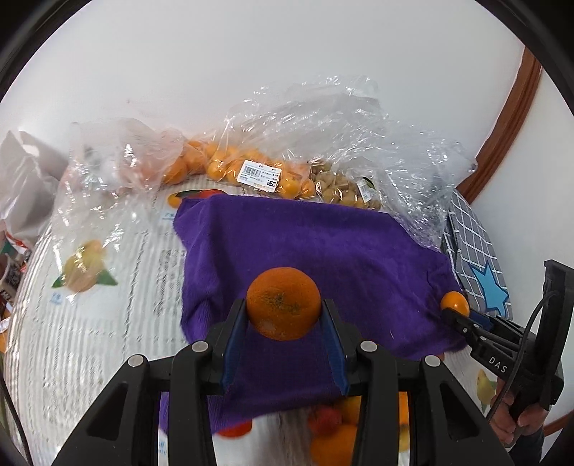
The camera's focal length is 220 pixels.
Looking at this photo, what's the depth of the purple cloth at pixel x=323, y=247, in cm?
26.7 centimeters
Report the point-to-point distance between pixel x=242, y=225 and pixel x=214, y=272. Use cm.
8.2 centimeters
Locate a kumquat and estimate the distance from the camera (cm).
x=455, y=303, 18.0 centimeters
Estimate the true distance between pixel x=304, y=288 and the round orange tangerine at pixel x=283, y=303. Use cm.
1.3 centimeters
